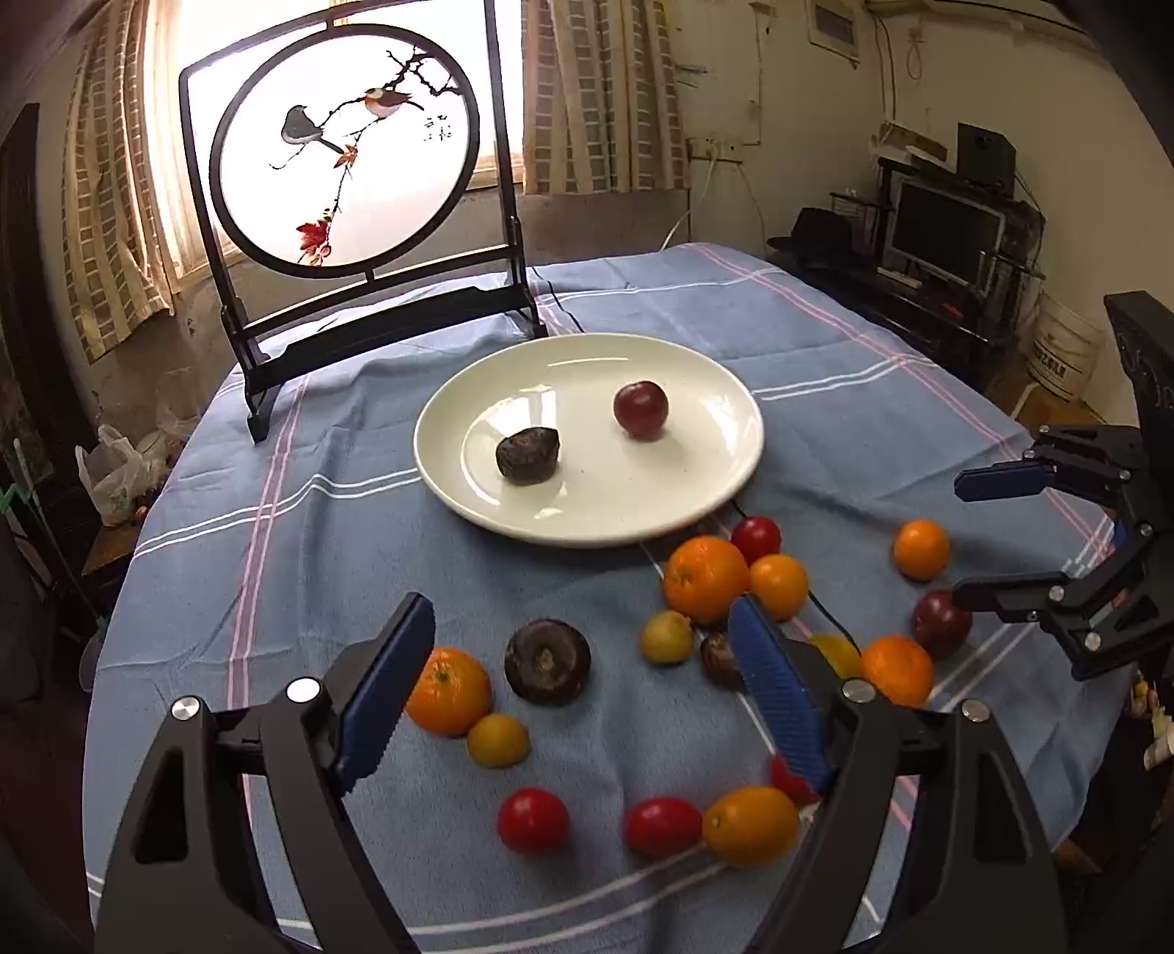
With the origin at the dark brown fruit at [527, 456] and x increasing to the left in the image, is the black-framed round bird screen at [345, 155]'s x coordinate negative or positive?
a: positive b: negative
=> a
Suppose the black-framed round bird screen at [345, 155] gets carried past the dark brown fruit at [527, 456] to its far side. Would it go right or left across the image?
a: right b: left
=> a
